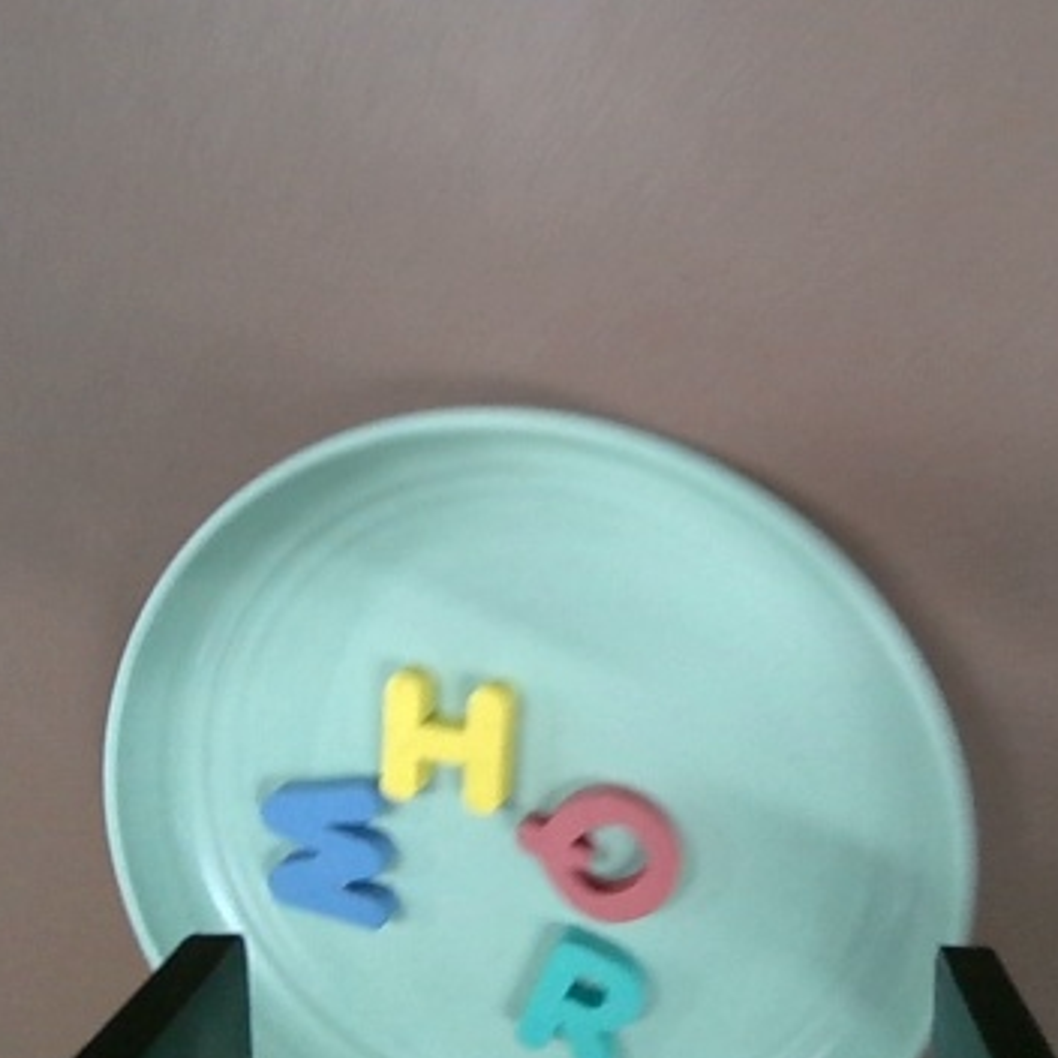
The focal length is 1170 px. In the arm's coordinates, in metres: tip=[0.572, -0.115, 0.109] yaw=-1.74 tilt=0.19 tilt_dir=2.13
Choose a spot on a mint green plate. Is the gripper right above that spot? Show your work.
Mint green plate: at (238, 614)
Where the gripper would land: (692, 727)
Error right in the image: about -0.107 m
Error up in the image: about 0.026 m
Image right, in the arm's axes = (cos(yaw), sin(yaw)) = (cos(-1.74), sin(-1.74)) = (-0.168, -0.986)
Image up, in the arm's axes = (-sin(yaw), cos(yaw)) = (0.986, -0.168)
Move = error right * image right + error up * image up = -0.107 * (-0.168, -0.986) + 0.026 * (0.986, -0.168) = (0.044, 0.101) m
Goal = tip + move = (0.572, -0.115) + (0.044, 0.101) = (0.616, -0.014) m
Length of the move = sqrt(0.044^2 + 0.101^2) = 0.110 m
Lined up (within 0.02 m)? 0.110 >= 0.02, so no
